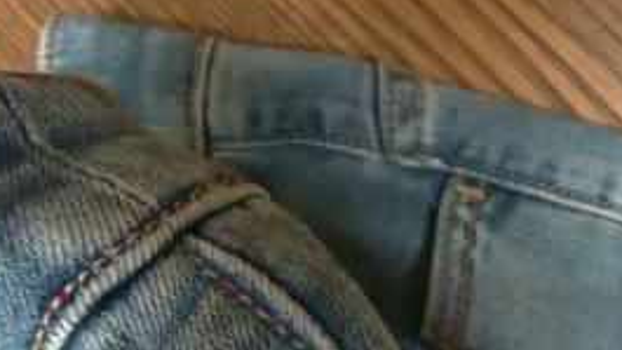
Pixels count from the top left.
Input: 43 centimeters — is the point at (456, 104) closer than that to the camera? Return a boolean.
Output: true
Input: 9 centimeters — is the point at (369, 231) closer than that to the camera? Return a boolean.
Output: false
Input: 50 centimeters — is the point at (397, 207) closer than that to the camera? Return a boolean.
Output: true
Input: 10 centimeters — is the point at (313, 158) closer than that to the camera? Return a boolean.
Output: false
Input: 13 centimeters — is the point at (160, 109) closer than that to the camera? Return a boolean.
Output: false
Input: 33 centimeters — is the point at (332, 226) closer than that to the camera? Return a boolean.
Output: true
